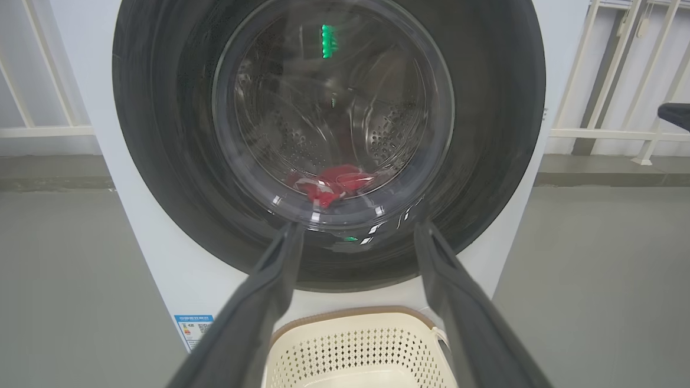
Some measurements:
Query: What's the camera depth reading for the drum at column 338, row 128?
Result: I'd estimate 17.6 inches.
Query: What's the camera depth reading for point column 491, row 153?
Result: I'd estimate 13.9 inches.
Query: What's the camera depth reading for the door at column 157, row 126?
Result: I'd estimate 13.5 inches.
